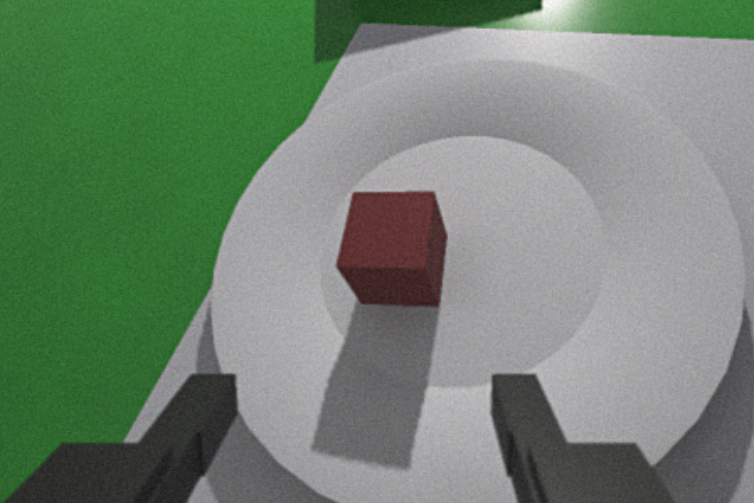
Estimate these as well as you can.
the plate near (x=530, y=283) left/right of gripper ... right
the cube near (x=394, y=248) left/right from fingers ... right 0.2 inches
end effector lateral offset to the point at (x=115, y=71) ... left 8.0 inches
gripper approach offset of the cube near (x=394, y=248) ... 3.2 inches
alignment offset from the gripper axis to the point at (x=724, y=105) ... right 6.6 inches and up 2.6 inches
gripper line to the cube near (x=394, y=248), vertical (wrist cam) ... up 0.5 inches
